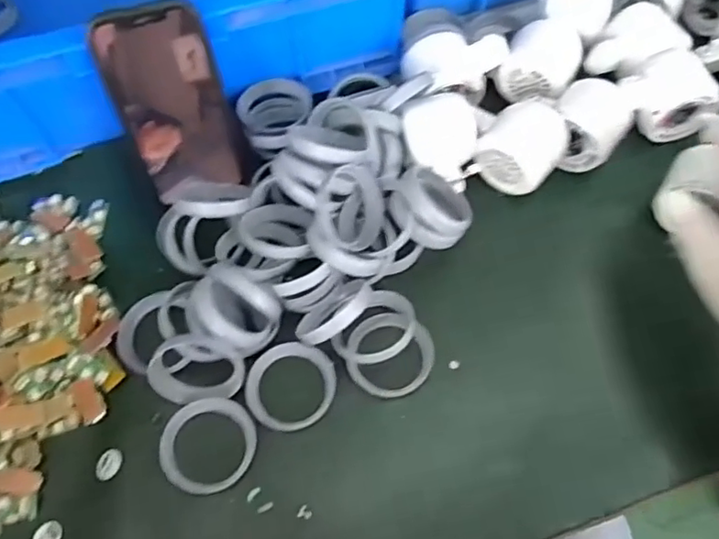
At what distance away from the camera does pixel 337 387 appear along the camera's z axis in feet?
1.35

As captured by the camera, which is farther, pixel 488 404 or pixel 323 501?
pixel 488 404

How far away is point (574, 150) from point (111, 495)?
1.381ft

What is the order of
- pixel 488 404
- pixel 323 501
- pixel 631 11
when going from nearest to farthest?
pixel 323 501, pixel 488 404, pixel 631 11

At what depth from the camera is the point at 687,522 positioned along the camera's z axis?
104.4cm

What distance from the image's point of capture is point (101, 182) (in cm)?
49.4

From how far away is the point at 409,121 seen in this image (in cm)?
45.5

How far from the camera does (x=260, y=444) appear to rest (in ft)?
1.29

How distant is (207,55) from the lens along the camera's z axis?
0.42 meters

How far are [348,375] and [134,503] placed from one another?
162mm

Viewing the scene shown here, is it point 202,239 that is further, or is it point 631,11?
point 631,11

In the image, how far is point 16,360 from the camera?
0.42 meters

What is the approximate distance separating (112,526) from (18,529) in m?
0.06

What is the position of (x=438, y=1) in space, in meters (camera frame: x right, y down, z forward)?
(0.073, -0.246, 0.541)

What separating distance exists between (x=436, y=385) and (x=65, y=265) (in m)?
0.29

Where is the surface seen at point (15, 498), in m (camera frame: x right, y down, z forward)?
(-0.222, 0.148, 0.380)

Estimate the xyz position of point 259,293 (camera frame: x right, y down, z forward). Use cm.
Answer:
(-6.8, 1.6, 39.7)

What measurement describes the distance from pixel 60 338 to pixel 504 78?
1.347ft

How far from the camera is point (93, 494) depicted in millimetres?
384

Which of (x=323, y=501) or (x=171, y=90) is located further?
(x=171, y=90)

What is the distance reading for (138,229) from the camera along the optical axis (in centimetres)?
47.3

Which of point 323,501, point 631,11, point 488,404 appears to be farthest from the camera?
point 631,11
